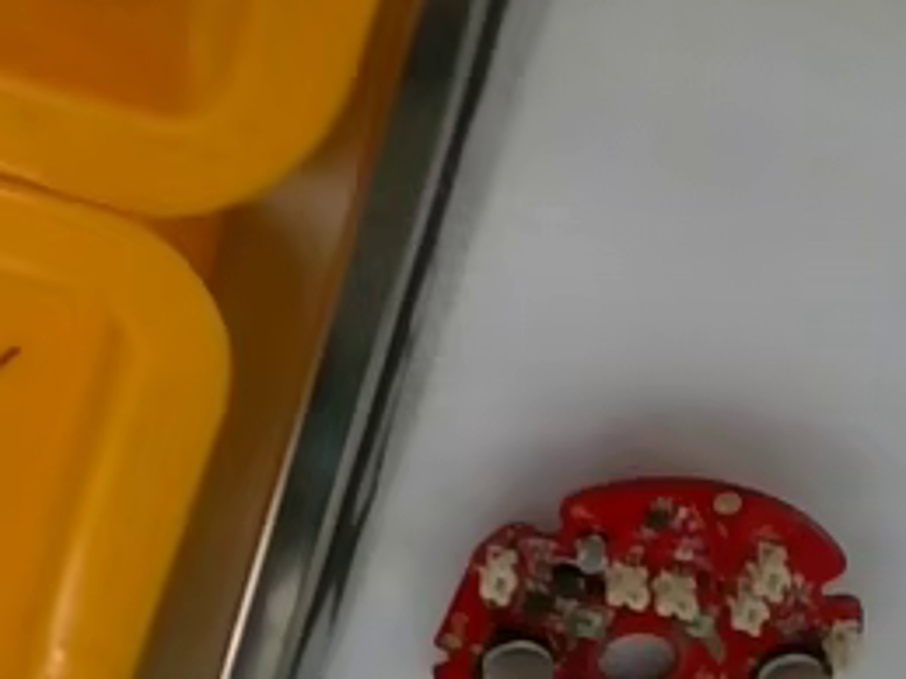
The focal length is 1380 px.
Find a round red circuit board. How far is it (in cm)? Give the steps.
Position in the image: (638, 614)
Edge pixels: (442, 624), (858, 624)
Size in pixels = 858 - 442 = 416 px
Real size ≈ 9.3 cm
Distance from the camera = focal length · real size / size in pixels = 1380 · 9.3 / 416 = 30.9 cm
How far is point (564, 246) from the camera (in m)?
0.282
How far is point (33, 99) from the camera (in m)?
0.195
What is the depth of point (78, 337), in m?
0.278
